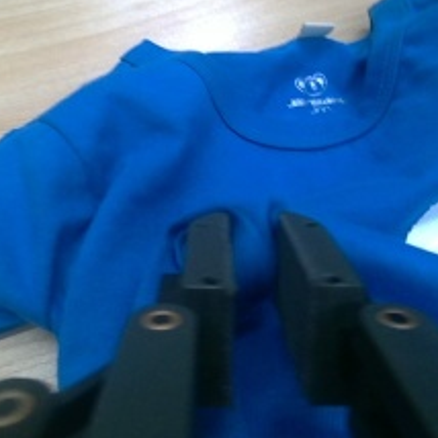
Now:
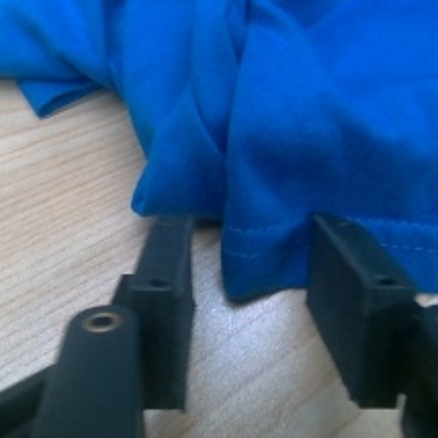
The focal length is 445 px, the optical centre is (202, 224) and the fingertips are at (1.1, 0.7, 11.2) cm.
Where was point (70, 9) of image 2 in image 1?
[22, 247]
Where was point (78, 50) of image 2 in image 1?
[22, 294]
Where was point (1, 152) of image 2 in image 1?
out of view
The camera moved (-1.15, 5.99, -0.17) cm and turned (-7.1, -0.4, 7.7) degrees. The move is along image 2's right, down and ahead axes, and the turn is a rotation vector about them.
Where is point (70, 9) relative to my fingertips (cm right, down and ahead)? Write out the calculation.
Same point in image 1: (22, 247)
Lens distortion: small
With the camera's turn undone = (22, 247) rotated by (7.1, 0.4, -7.7) degrees = (27, 216)
Disparity in y = 216 - 9 = 207 px
Pixels from centre = 216 - 224 = -8 px
Depth = (focal length * move down - pixels from centre * move ahead) / disparity = (445 * 5.99 - (-8) * (-0.17)) / 207 = (2665.55 - 1.36) / 207 = 2664.19 / 207 = 12.9 cm
Right of the camera = (x - centre x) * depth / focal length = (70 - 202) * 12.9 / 445 = -3.8 cm
Down from the camera = (y - centre y) * depth / focal length = (9 - 224) * 12.9 / 445 = -6.2 cm
From the fingertips = (right, down, depth) - fingertips = (-3.8, -6.2, 12.9) - (1.1, 0.7, 11.2) = (-4.9, -6.9, 1.7) cm
If I closed now, would that point be between the fingertips? no
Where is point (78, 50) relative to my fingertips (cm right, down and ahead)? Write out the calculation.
Same point in image 1: (22, 294)
Lens distortion: small
With the camera's turn undone = (22, 294) rotated by (7.1, 0.4, -7.7) degrees = (35, 261)
Disparity in y = 261 - 50 = 211 px
Pixels from centre = 261 - 224 = 37 px
Depth = (focal length * move down - pixels from centre * move ahead) / disparity = (445 * 5.99 - 37 * (-0.17)) / 211 = (2665.55 - (-6.29)) / 211 = 2671.84 / 211 = 12.7 cm
Right of the camera = (x - centre x) * depth / focal length = (78 - 202) * 12.7 / 445 = -3.5 cm
Down from the camera = (y - centre y) * depth / focal length = (50 - 224) * 12.7 / 445 = -5.0 cm
From the fingertips = (right, down, depth) - fingertips = (-3.5, -5.0, 12.7) - (1.1, 0.7, 11.2) = (-4.6, -5.7, 1.5) cm
If I closed now, would that point be between the fingertips? no
